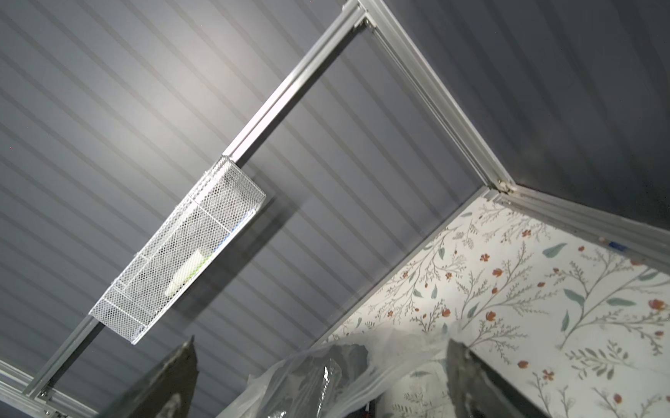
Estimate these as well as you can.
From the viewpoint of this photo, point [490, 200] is 57 centimetres away.
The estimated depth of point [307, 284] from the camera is 66 centimetres.
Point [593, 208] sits 44 centimetres from the camera.
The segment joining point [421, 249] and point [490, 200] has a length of 17 centimetres.
